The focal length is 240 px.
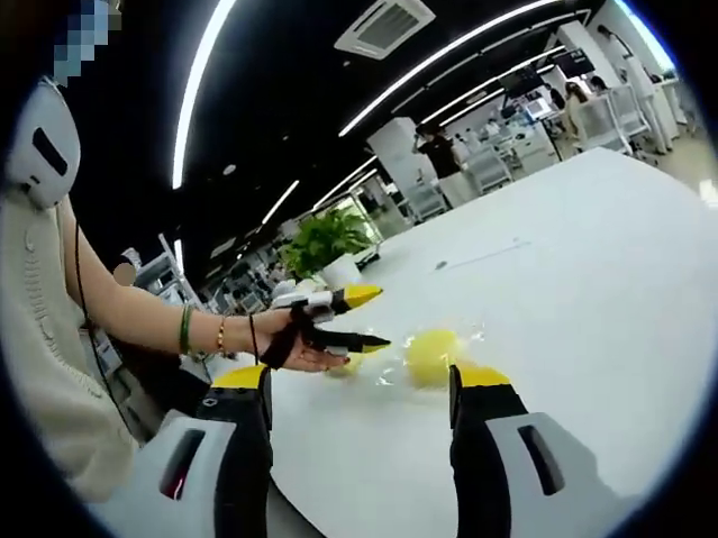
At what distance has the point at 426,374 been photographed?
10.97 inches

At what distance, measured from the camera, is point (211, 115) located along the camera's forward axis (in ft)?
5.988

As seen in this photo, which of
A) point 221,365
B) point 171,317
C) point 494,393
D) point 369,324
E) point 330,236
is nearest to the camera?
point 494,393

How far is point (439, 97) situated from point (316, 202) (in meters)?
4.245

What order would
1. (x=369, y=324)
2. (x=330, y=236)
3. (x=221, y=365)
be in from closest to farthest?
(x=369, y=324), (x=330, y=236), (x=221, y=365)

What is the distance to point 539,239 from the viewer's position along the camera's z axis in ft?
1.253

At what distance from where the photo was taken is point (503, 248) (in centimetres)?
46.0

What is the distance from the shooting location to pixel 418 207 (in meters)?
3.748

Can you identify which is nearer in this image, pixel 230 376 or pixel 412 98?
pixel 230 376

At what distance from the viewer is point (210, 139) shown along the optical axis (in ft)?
7.243

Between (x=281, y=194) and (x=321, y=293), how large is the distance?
522.7 cm

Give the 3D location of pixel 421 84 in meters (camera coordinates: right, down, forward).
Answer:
(1.404, -4.104, 3.972)

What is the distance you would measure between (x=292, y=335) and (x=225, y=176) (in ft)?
12.924

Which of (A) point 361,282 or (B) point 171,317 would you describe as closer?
(B) point 171,317

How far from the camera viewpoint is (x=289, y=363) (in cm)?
31.7

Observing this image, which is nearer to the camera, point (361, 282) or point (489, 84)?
point (361, 282)

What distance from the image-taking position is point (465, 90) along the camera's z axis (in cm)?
427.7

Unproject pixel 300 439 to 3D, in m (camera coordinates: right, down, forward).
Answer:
(-0.096, 0.282, 0.308)

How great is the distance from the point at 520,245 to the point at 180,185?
3336 mm

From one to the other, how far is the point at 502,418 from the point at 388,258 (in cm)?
97.6

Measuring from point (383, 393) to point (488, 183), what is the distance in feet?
10.705

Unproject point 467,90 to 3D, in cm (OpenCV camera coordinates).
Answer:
(276.2, -451.1, 425.5)

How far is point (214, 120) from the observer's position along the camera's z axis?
1936mm
